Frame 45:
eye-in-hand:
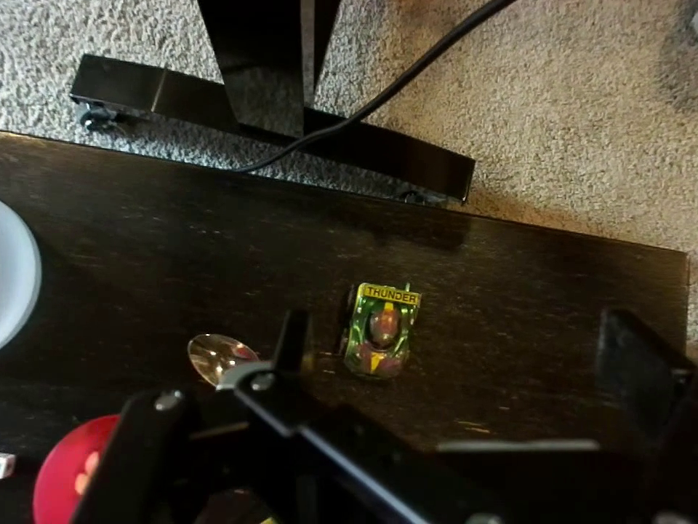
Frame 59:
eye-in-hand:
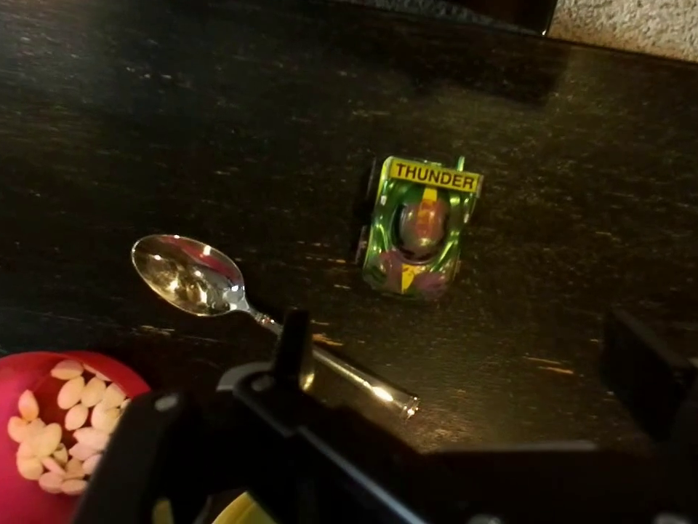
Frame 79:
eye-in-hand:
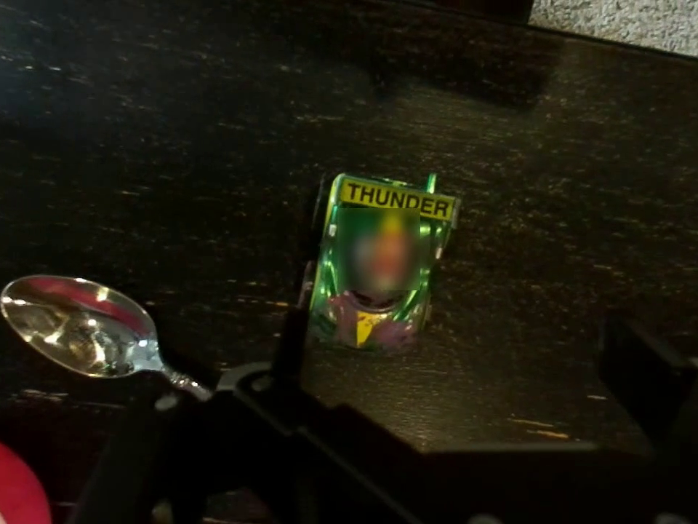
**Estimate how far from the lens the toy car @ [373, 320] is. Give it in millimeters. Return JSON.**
{"estimate_mm": 234}

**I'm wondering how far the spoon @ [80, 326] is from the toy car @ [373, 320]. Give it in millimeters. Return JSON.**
{"estimate_mm": 132}

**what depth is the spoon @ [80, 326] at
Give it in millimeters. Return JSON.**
{"estimate_mm": 242}

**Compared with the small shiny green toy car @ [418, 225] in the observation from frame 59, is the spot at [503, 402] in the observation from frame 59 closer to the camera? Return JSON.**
{"estimate": false}

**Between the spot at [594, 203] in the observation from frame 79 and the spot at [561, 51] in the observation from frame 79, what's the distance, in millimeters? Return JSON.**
{"estimate_mm": 75}

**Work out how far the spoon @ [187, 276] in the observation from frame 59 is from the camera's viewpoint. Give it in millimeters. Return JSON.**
{"estimate_mm": 314}

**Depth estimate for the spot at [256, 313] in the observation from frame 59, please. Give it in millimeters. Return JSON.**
{"estimate_mm": 331}

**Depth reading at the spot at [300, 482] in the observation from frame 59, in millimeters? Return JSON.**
{"estimate_mm": 97}

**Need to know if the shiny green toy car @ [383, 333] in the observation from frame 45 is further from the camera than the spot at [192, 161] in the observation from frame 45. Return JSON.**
{"estimate": false}

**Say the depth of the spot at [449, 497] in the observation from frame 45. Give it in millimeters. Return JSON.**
{"estimate_mm": 74}

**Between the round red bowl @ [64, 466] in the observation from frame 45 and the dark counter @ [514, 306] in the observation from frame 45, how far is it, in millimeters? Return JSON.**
{"estimate_mm": 403}

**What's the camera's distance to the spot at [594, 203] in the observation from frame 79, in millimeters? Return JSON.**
{"estimate_mm": 264}

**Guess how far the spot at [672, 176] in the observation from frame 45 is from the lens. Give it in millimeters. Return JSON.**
{"estimate_mm": 964}

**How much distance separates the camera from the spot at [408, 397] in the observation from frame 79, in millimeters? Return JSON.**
{"estimate_mm": 271}

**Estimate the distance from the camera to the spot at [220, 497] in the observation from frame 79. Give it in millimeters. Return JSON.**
{"estimate_mm": 271}

